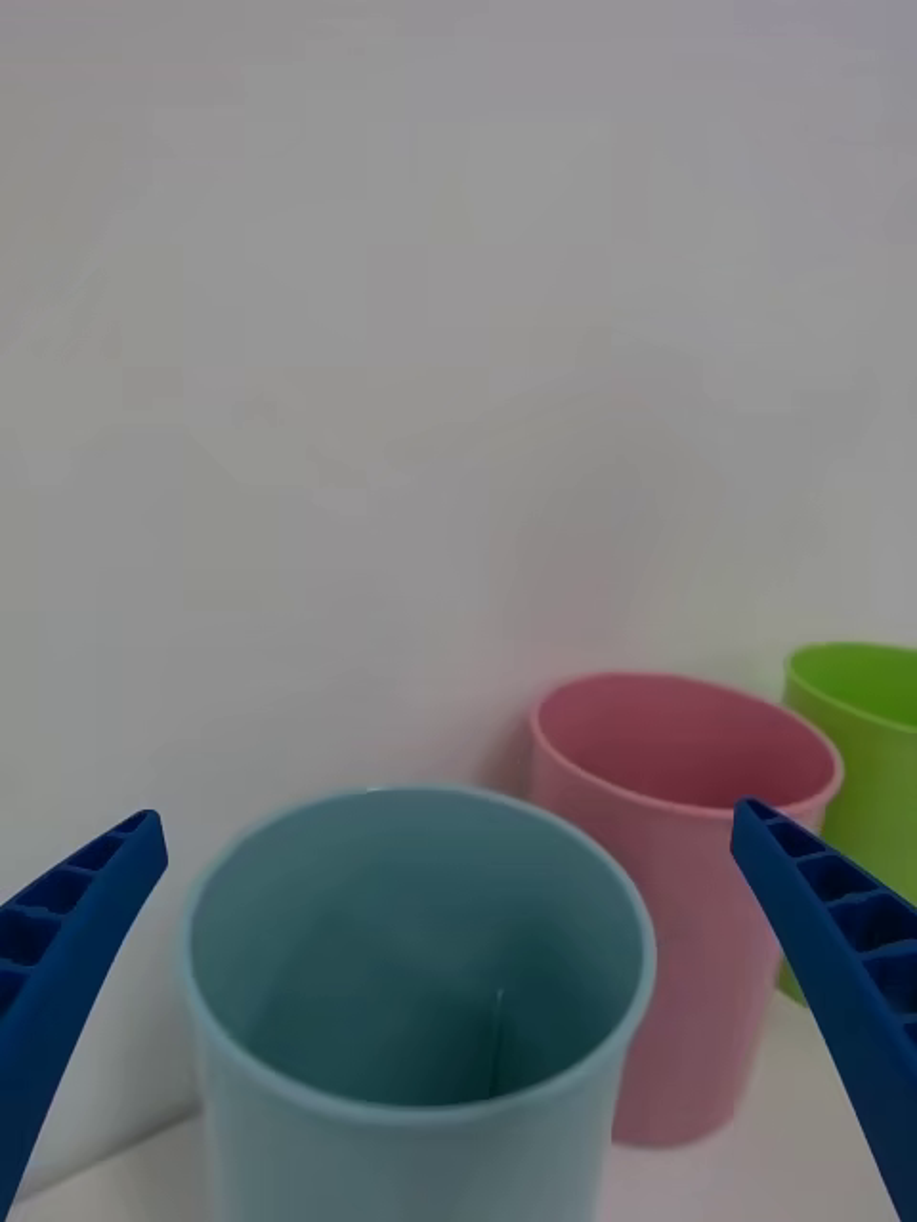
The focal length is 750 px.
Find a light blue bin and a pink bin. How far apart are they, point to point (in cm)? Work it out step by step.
Light blue bin: at (377, 1003), depth: about 36.7 cm
Pink bin: at (663, 778), depth: about 48.9 cm
Difference in the image plane: about 19.4 cm
Depth difference = 48.9 - 36.7 = 12.2 cm
Straight-line distance = sqrt(difference in the image plane^2 + depth difference^2) = sqrt(19.4^2 + 12.2^2) = 22.9 cm
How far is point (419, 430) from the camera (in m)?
0.37
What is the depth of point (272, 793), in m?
0.39
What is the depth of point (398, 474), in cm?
37.2
